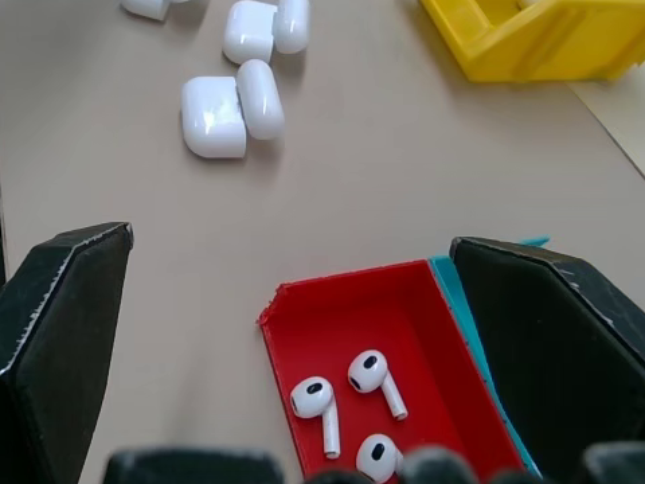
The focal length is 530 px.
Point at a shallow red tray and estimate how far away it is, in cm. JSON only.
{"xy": [390, 309], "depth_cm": 24.7}
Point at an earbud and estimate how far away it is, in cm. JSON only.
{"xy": [368, 374], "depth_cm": 21.7}
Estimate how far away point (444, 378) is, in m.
0.227
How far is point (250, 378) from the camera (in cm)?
21.9
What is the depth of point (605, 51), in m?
0.367
